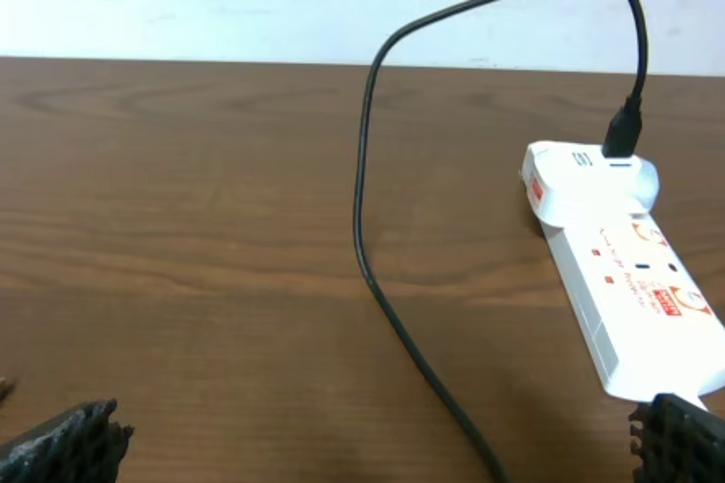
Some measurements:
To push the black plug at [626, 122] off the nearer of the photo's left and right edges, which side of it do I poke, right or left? Left.
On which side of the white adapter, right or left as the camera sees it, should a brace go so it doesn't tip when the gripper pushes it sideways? Right.
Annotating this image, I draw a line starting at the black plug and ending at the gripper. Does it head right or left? Left.
